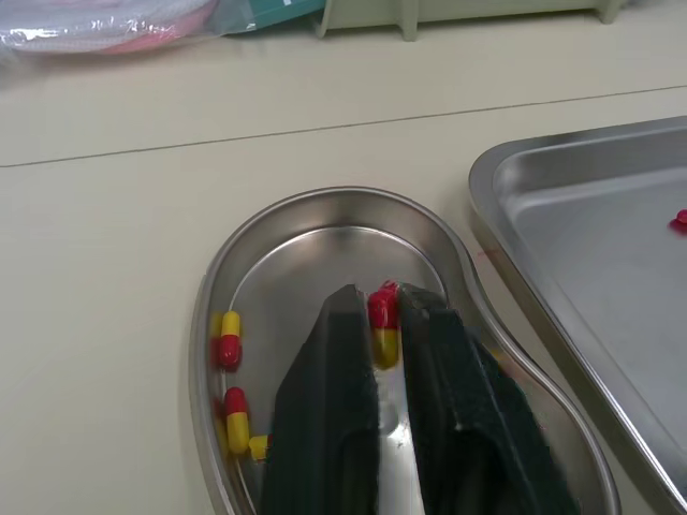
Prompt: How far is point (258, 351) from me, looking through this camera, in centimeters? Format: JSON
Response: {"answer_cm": 16.8}

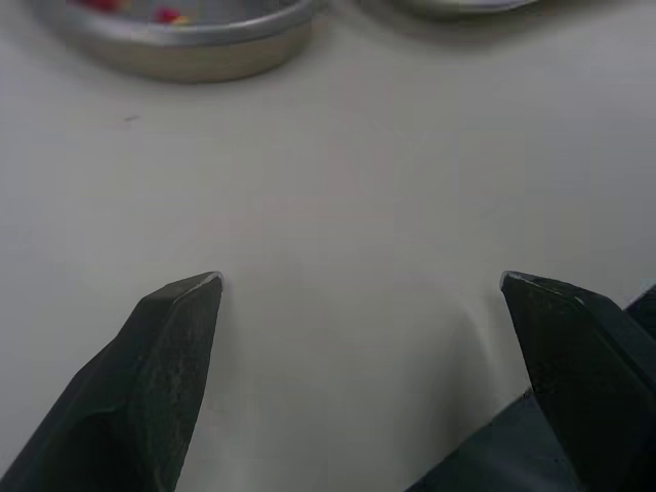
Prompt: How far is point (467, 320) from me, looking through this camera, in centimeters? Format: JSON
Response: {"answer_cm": 11.6}

